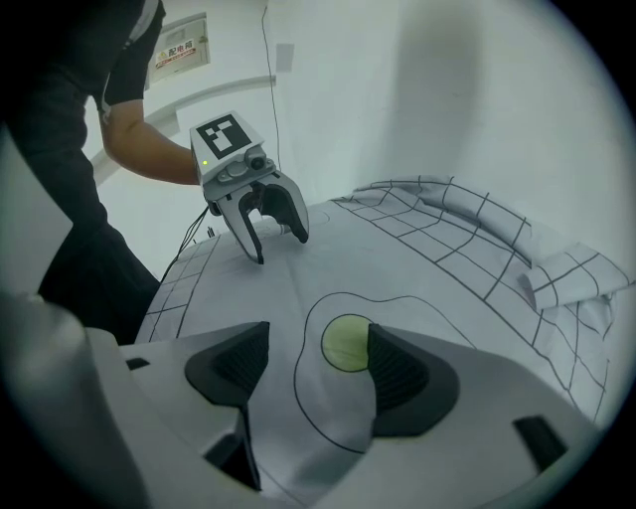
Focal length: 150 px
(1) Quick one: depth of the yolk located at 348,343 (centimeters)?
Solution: About 10.4 cm.
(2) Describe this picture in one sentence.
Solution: A wide-angle view past a gripper's two dark jaws shows a white cloth with black grid lines and a yellow-green circle inside a wavy outline, while a person in dark clothes has a second gripper at their hand.
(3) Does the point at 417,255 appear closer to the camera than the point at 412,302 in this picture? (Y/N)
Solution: N.
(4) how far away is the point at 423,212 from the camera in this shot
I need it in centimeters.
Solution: About 26.2 cm.
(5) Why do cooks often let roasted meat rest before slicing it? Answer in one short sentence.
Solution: Resting helps the meat keep more of its juices when it is cut.
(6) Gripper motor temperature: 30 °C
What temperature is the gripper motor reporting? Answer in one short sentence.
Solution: The gripper motor is reporting 30 °C.
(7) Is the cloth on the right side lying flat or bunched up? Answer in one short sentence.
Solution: It is bunched up and folded over at the far right.
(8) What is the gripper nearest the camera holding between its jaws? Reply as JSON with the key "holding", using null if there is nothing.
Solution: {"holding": null}
